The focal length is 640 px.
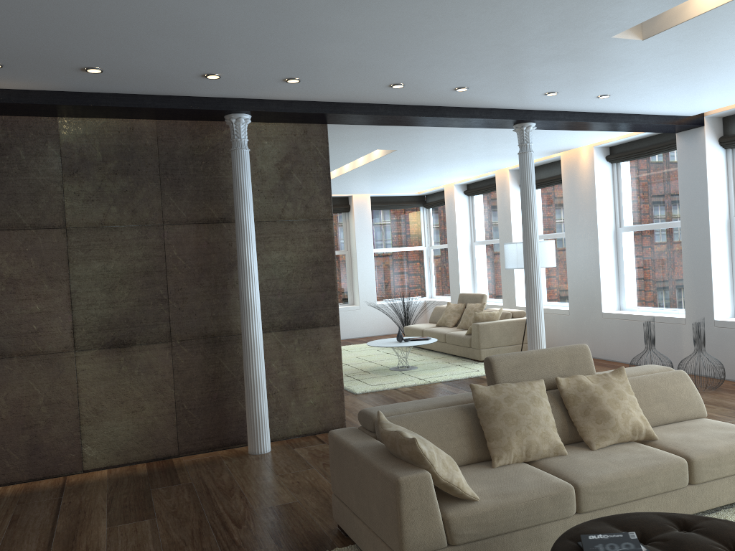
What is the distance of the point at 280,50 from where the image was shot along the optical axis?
164 inches

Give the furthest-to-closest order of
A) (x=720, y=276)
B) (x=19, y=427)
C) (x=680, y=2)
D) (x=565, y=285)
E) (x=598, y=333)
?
(x=565, y=285), (x=598, y=333), (x=720, y=276), (x=19, y=427), (x=680, y=2)

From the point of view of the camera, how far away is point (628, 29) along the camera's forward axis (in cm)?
437

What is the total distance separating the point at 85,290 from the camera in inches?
205

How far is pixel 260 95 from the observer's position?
5221 millimetres

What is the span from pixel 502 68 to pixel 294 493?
349cm

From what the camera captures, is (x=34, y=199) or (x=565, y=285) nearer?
(x=34, y=199)

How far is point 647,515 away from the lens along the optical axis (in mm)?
2871

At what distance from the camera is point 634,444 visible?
3822mm

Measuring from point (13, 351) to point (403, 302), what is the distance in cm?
814

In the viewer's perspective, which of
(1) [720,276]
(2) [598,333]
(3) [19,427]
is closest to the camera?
(3) [19,427]

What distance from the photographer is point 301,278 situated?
19.4ft

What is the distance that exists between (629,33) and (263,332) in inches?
148

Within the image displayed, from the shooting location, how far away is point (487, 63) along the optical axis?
186 inches

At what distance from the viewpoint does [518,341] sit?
9.50m

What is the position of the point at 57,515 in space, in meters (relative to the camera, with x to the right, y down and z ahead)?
(-2.09, 1.62, 4.30)

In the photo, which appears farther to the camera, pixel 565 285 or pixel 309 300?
pixel 565 285

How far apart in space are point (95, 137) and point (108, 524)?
3024 mm

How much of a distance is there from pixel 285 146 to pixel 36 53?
7.57 ft

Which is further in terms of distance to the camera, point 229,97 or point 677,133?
point 677,133

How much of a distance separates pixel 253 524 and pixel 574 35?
12.4 feet

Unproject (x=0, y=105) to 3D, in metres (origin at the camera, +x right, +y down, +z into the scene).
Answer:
(-2.70, -1.25, 4.69)

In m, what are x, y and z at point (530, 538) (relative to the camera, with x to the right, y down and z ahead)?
(0.81, 1.31, 3.16)
